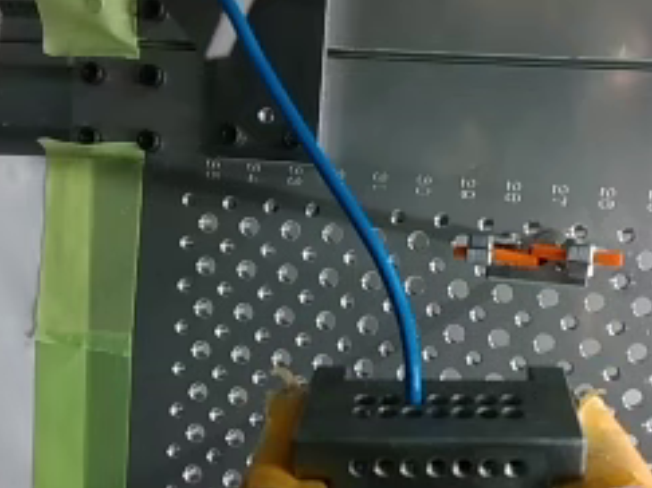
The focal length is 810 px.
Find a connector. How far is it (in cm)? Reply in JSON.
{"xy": [438, 435], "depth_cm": 11.4}
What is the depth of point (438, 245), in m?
0.359
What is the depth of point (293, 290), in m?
0.372
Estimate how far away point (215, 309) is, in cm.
37.9
